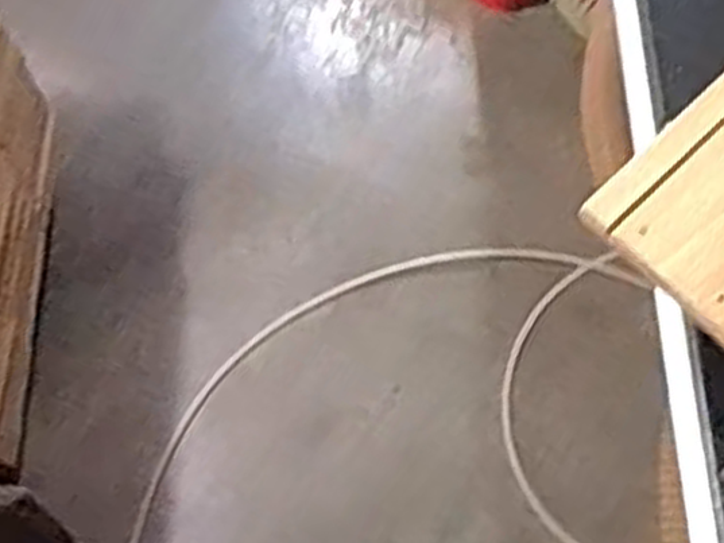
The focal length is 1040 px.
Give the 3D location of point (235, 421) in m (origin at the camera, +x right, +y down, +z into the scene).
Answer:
(-0.185, 0.214, 1.562)

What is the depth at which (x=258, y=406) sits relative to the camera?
1.57 m

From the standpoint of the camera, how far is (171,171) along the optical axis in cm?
170.4

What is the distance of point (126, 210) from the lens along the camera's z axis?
1.67 m

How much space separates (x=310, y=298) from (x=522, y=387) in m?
0.35

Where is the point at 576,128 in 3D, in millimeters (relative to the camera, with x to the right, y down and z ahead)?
(348, -234, 1669)

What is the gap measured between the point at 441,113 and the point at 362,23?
22.0cm

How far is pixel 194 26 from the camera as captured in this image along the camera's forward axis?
5.965 ft

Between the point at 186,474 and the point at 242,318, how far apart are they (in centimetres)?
24.2

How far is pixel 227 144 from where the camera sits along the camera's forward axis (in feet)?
5.67

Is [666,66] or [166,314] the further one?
[166,314]

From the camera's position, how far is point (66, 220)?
5.362ft

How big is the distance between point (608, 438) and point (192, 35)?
967 millimetres

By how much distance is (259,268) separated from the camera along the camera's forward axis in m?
1.65

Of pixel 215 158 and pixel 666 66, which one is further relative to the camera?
pixel 215 158

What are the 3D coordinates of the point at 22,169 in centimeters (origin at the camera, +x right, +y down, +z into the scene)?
(-45.5, -14.0, 140.4)

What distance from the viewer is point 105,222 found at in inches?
65.11

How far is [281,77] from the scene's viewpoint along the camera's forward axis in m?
1.76

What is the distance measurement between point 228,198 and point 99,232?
20.8 centimetres

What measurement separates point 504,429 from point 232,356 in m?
0.42
